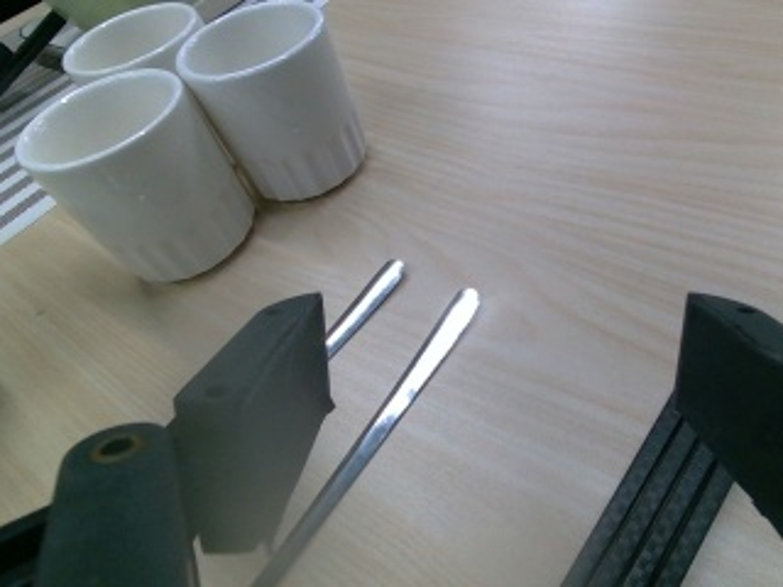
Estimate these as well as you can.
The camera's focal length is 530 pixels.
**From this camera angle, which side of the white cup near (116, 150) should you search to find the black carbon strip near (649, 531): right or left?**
right

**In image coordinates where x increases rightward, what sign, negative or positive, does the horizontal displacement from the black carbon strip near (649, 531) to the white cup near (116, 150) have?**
negative

